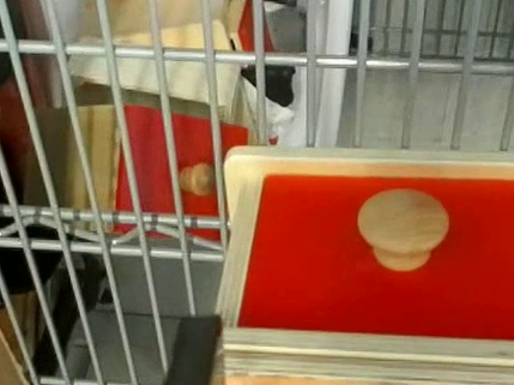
Input: 4.8 centimetres: is the round wooden knob at (x=400, y=218) wider than that? Return JSON.
Output: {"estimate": false}
